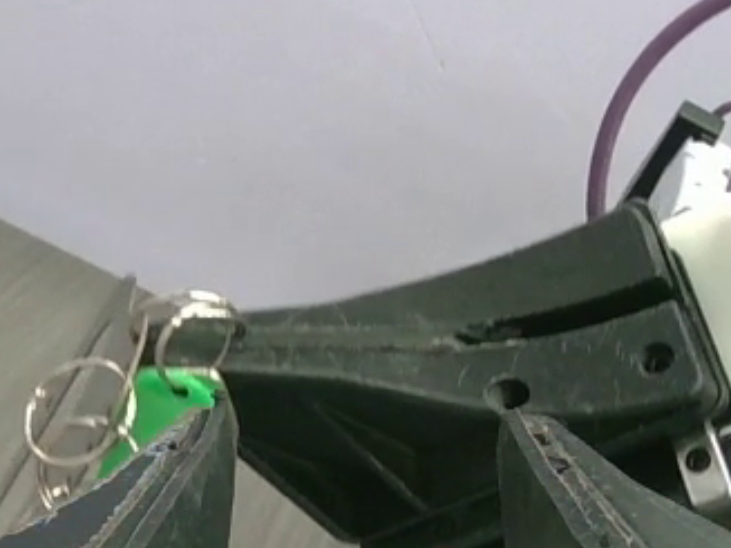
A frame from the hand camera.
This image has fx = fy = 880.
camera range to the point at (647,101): 71.3 centimeters
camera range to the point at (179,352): 18.1 centimeters
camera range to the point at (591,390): 18.6 centimeters
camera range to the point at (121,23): 78.9 centimeters
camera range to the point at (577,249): 20.6 centimeters
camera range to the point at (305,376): 18.5 centimeters
